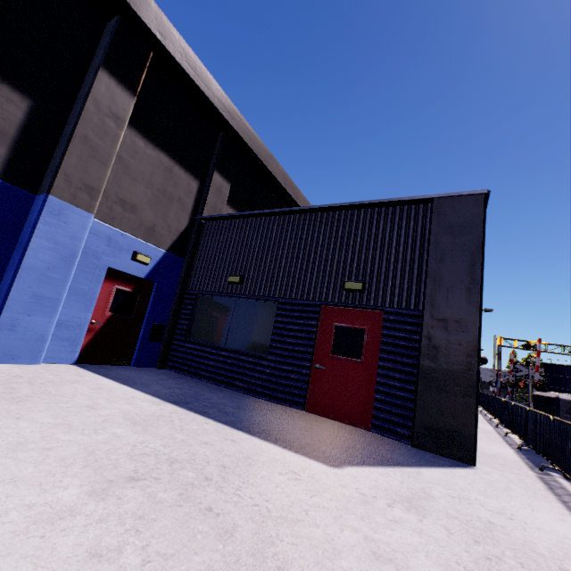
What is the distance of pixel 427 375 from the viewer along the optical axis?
17.4ft

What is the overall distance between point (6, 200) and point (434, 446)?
9538 millimetres

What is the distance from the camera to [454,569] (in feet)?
6.76

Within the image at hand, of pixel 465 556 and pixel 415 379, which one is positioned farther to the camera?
pixel 415 379

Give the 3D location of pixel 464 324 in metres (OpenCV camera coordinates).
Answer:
(3.29, 0.71, 5.26)

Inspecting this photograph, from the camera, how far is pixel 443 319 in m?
5.44

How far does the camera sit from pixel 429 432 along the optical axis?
5.06m

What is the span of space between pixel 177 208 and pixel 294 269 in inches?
178

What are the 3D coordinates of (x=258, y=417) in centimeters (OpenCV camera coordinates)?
(-50, 243, 527)

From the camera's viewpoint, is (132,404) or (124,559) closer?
(124,559)

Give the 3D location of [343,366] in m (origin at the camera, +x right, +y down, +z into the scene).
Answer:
(1.31, 1.81, 6.39)

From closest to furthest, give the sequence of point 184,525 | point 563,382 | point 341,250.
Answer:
1. point 184,525
2. point 341,250
3. point 563,382

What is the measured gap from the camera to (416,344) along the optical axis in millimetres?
5730

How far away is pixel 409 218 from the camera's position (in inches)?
257

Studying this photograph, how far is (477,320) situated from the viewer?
518 centimetres

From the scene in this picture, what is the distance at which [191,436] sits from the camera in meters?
3.66

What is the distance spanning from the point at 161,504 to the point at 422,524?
2.29 m

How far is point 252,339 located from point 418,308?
424 centimetres

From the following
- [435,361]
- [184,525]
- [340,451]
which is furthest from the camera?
[435,361]

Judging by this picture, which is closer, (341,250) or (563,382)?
(341,250)

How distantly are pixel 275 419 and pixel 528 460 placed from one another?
212 inches

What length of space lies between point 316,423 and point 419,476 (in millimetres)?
2200

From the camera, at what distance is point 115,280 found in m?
7.69
